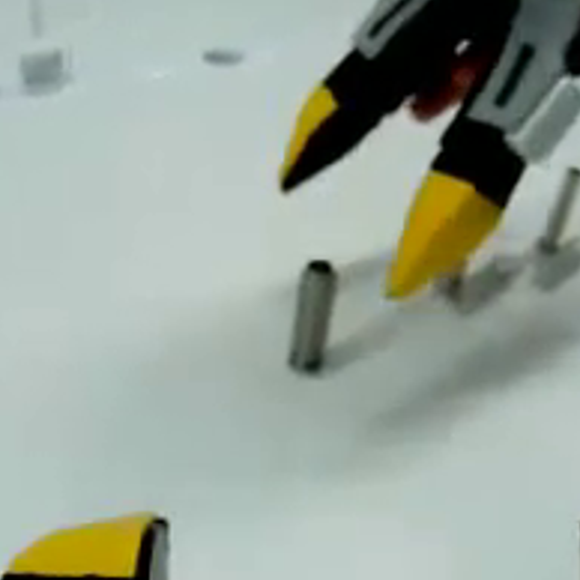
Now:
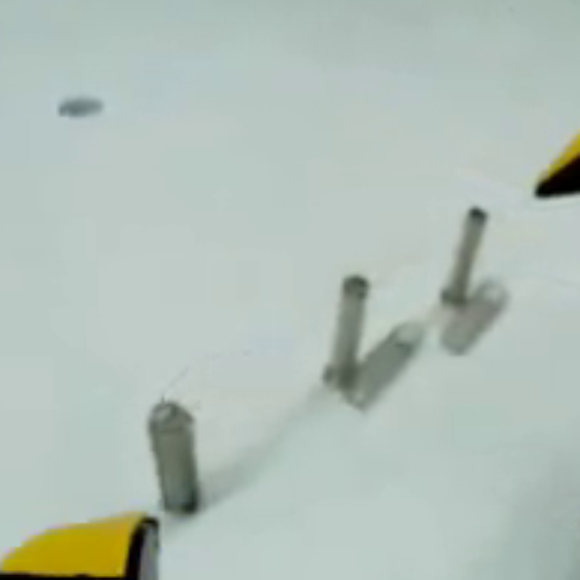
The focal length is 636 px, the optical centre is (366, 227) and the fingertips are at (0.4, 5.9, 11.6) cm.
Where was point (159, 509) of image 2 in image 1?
[285, 367]
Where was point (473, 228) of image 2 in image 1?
[570, 185]
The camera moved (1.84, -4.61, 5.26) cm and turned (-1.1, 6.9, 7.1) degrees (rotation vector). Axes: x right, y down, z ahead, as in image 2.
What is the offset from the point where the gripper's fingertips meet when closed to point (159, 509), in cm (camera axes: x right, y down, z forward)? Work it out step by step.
Match in image 1: (285, 367)
Lens distortion: too large to triangulate
Depth ≈ 21.8 cm
Right of the camera ≈ -7.9 cm
Down from the camera ≈ 10.9 cm
From the fingertips = (right, down, depth) − fingertips = (-7.9, 10.9, 21.8) − (0.4, 5.9, 11.6) = (-8.3, 5.0, 10.2) cm
Is that point where the fingertips would close? no
